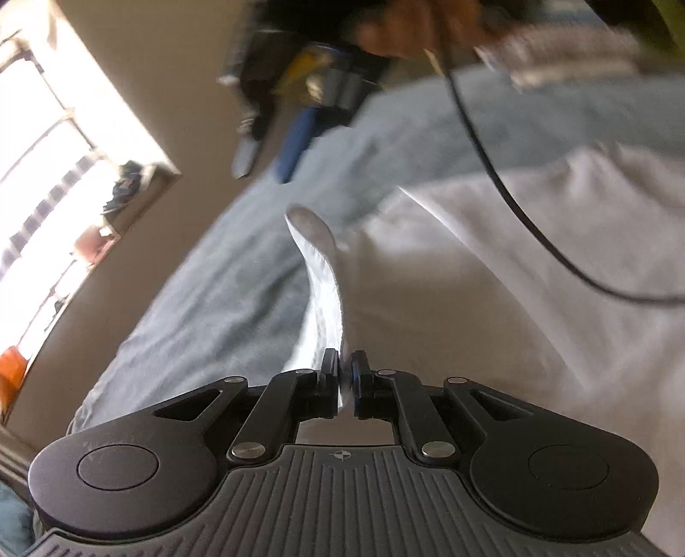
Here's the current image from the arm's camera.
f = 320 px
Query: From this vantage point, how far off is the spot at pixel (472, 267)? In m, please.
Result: 0.211 metres
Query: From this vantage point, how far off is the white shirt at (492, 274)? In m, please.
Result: 0.196 metres
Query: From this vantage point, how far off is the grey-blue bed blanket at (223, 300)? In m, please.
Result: 0.419 metres
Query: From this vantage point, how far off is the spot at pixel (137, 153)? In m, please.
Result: 1.257 metres
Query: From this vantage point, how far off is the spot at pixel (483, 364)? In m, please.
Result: 0.167 metres
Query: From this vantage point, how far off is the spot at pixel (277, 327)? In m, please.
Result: 0.299 metres
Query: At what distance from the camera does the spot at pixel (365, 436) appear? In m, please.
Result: 0.163 metres
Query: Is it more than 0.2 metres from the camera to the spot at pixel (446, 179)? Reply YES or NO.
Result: YES
